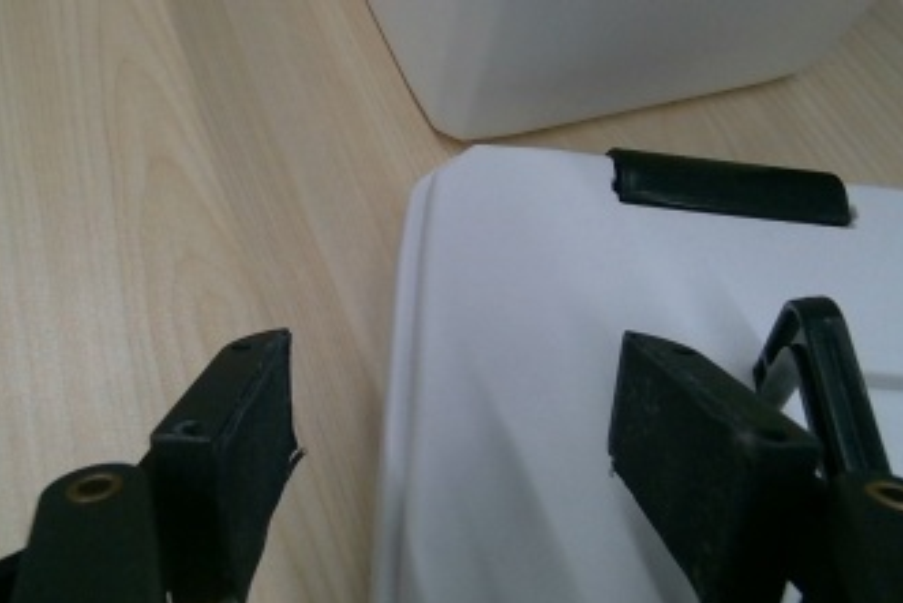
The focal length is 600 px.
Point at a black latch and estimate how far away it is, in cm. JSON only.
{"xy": [724, 189], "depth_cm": 16.2}
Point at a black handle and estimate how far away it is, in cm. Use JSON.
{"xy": [822, 369], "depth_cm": 8.3}
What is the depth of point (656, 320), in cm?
14.5
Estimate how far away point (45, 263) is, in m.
0.17
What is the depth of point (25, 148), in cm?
18.4
